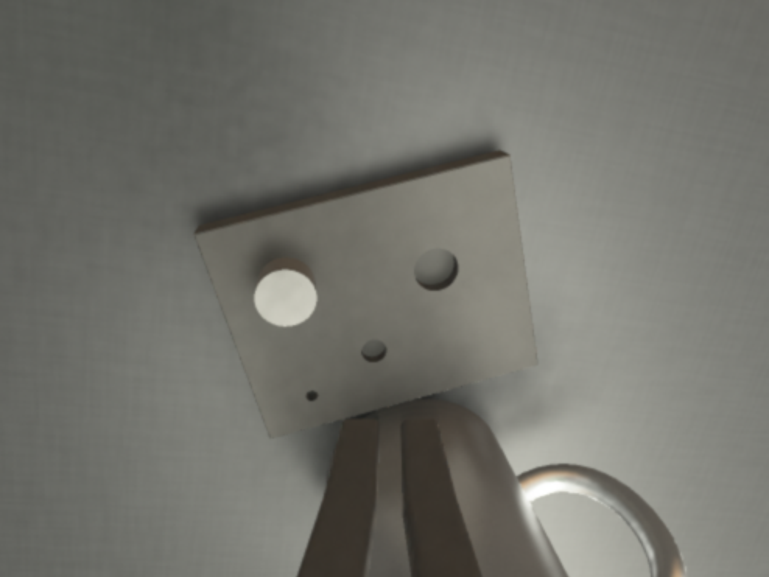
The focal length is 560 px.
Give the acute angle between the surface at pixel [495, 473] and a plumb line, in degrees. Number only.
1

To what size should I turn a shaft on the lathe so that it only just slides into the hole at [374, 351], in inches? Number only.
0.4

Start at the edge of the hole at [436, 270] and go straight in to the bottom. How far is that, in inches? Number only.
0.2

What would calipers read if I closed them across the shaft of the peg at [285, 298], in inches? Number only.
0.7

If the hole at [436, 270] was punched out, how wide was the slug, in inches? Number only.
0.6

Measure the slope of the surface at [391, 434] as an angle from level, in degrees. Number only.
90

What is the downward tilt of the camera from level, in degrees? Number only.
67

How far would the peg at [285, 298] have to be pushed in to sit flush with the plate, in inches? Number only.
0.5

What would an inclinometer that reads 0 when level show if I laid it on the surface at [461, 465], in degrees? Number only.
90

